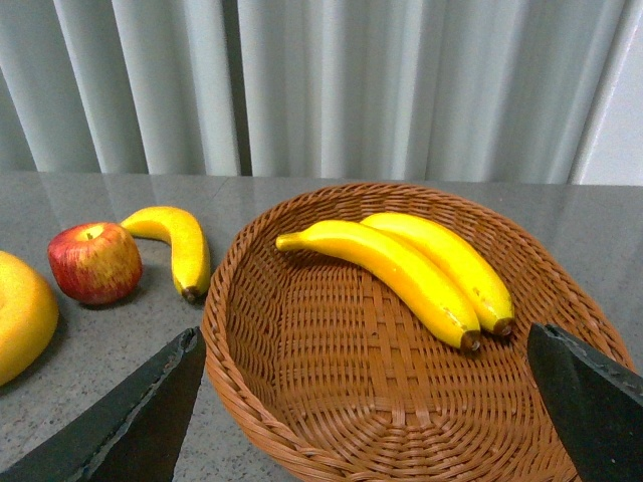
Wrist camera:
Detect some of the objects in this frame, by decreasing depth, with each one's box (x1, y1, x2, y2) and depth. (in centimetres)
- yellow banana: [121, 206, 210, 303]; 41.7 cm
- red apple: [47, 222, 143, 305]; 32.8 cm
- yellow banana: [275, 220, 480, 352]; 31.0 cm
- yellow banana: [361, 212, 514, 335]; 30.3 cm
- yellow banana: [0, 251, 58, 386]; 29.7 cm
- brown wicker basket: [202, 183, 633, 482]; 28.2 cm

